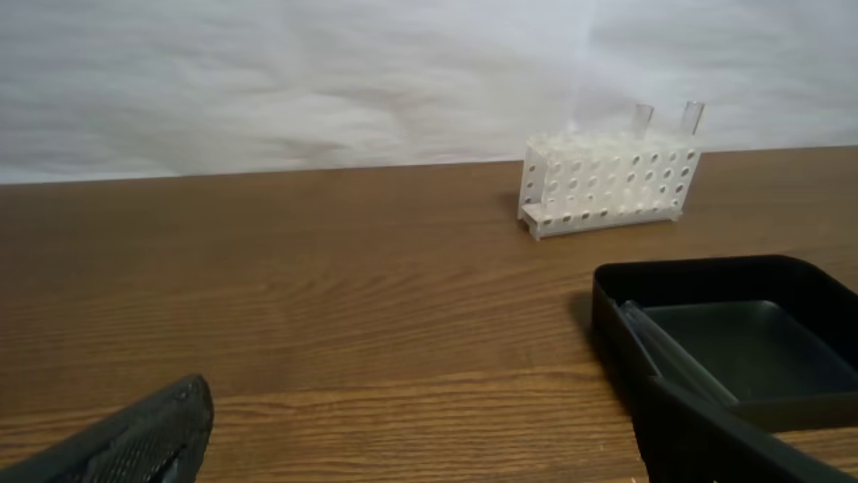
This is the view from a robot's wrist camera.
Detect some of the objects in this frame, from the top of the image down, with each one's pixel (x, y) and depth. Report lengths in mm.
- white test tube rack: [571, 183], 433 mm
- black plastic tray: [708, 357], 319 mm

